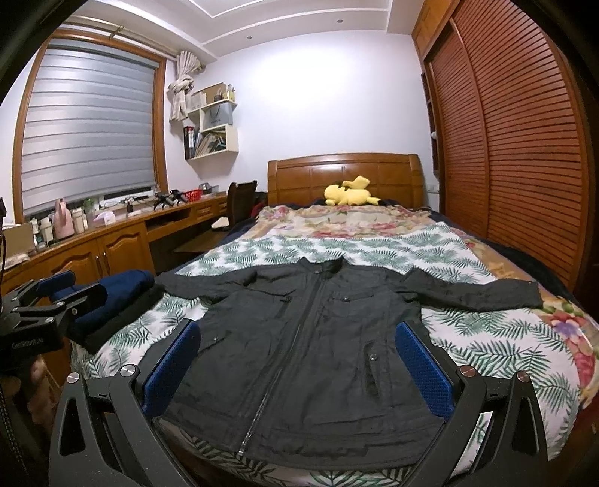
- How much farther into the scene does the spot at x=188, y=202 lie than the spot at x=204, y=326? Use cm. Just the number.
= 122.0
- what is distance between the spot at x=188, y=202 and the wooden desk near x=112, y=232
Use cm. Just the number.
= 82.8
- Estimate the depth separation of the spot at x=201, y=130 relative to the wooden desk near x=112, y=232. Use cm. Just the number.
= 91.0
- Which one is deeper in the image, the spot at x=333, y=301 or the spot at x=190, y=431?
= spot at x=333, y=301
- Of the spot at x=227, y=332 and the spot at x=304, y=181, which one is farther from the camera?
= spot at x=304, y=181
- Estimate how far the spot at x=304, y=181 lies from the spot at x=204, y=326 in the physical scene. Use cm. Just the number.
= 169.5
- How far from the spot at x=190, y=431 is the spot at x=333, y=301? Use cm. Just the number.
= 44.2
